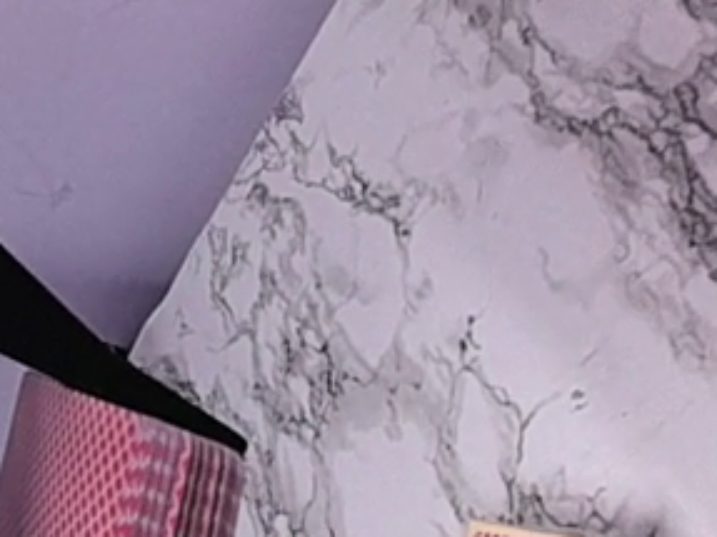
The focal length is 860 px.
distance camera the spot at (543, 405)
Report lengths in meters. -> 0.286 meters
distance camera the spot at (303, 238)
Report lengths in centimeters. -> 44.6 centimeters
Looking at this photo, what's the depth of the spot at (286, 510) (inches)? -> 14.9 inches
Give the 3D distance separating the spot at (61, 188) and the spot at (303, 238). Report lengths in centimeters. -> 20.1 centimeters
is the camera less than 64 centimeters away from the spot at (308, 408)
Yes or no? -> yes
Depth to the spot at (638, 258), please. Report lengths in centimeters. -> 27.6 centimeters
